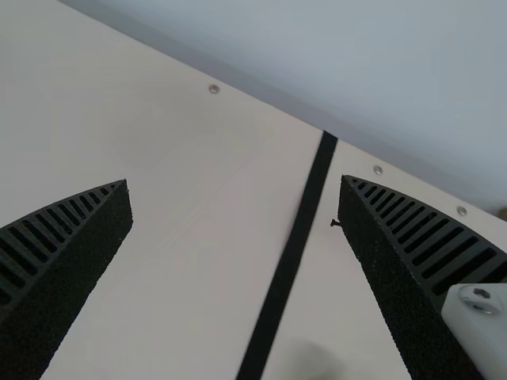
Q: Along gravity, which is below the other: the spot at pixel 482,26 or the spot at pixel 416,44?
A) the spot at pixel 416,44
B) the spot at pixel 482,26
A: A) the spot at pixel 416,44
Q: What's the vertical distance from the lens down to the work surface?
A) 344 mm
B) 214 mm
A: A) 344 mm
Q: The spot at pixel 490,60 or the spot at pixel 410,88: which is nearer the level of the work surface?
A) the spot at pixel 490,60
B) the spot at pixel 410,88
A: B) the spot at pixel 410,88
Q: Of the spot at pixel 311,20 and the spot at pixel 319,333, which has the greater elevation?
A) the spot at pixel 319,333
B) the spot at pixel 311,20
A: B) the spot at pixel 311,20
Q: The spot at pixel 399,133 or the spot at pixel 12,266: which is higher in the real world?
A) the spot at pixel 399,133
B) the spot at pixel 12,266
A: B) the spot at pixel 12,266
